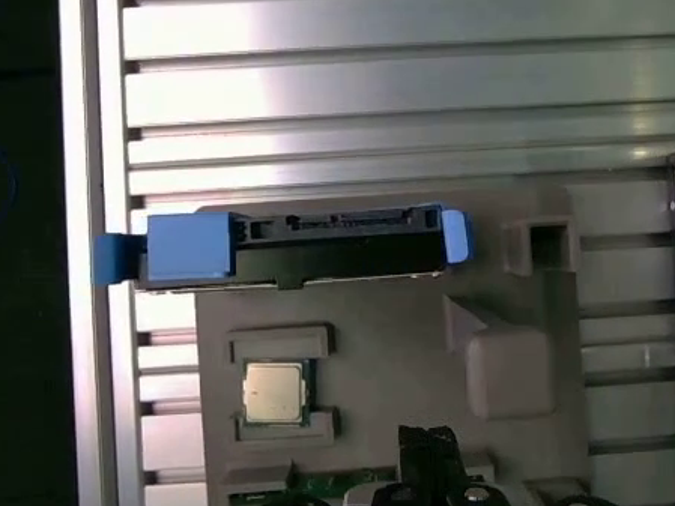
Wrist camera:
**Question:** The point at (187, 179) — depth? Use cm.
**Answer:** 35.1 cm

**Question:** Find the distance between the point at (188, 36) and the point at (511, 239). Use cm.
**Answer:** 21.9 cm

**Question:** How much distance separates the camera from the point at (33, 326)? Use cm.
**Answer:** 118.4 cm

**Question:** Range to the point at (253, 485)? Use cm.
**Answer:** 32.1 cm

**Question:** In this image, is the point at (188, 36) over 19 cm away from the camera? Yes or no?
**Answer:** Yes

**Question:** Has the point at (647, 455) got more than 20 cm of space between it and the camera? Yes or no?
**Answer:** Yes

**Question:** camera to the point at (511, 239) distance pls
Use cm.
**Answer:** 31.3 cm

